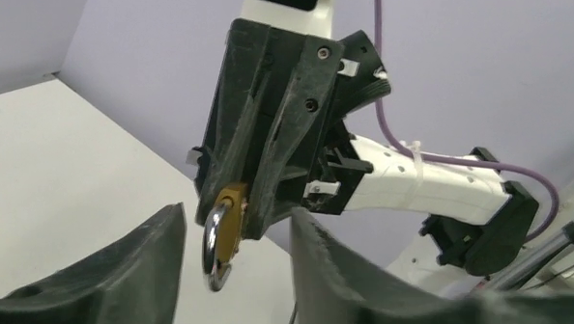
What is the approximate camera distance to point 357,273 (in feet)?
0.289

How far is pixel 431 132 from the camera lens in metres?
0.847

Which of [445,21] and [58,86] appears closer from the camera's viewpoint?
[445,21]

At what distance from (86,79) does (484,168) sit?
0.836 metres

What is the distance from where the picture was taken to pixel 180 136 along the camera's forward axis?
0.919 meters

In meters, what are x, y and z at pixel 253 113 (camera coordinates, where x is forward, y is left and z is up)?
(0.229, 0.019, 0.027)

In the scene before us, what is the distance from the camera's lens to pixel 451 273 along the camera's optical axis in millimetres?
513

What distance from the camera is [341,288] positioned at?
0.252 feet

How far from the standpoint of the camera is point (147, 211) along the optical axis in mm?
758

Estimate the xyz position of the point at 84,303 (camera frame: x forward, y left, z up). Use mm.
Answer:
(61, 31, -22)

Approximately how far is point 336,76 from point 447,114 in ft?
2.117

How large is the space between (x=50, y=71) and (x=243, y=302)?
666 millimetres

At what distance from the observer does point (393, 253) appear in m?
0.908

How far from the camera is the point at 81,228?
2.119ft

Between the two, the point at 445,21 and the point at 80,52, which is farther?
the point at 80,52

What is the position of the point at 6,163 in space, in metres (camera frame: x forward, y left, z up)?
(0.647, 0.462, -0.002)

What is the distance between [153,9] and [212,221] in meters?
0.789

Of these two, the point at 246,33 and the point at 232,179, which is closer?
the point at 232,179

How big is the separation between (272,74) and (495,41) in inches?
26.06

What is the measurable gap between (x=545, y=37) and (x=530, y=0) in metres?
0.068

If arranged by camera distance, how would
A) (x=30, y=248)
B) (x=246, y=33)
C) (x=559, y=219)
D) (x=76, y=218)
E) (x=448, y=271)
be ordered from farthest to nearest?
(x=559, y=219) → (x=76, y=218) → (x=30, y=248) → (x=448, y=271) → (x=246, y=33)

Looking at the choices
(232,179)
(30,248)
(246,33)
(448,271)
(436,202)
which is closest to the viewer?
(232,179)

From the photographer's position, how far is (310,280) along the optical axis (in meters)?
0.083
